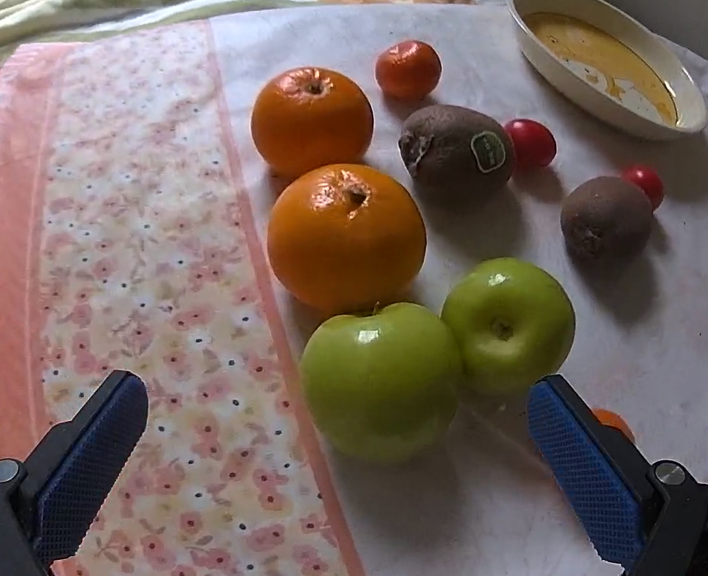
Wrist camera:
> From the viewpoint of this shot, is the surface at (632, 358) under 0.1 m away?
no
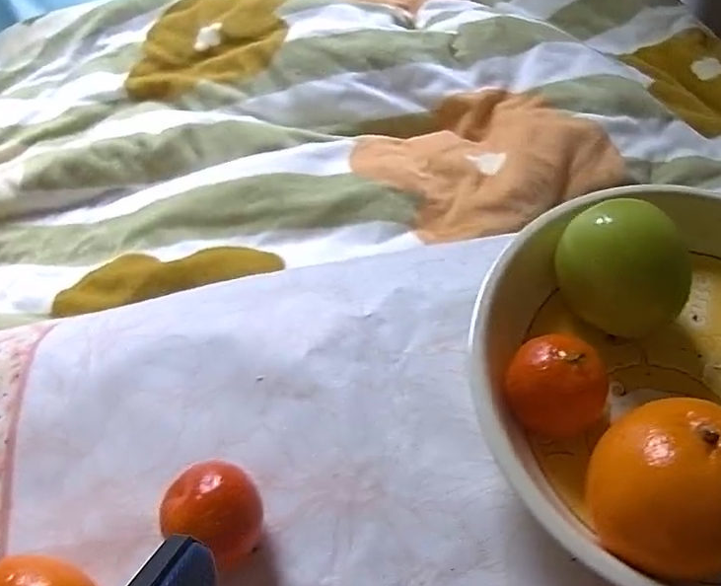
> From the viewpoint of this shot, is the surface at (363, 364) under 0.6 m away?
yes
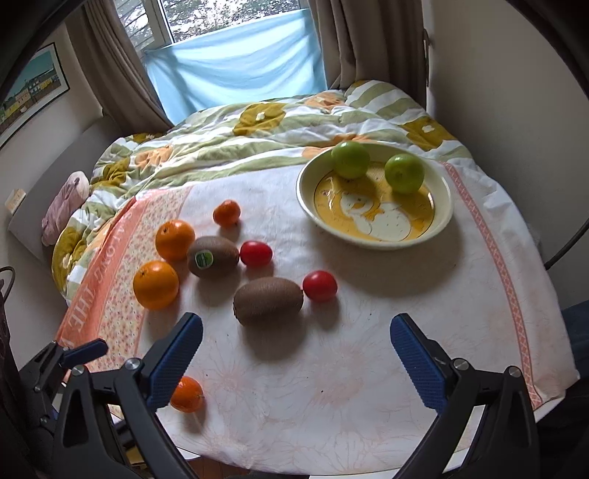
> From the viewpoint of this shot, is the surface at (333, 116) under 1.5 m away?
yes
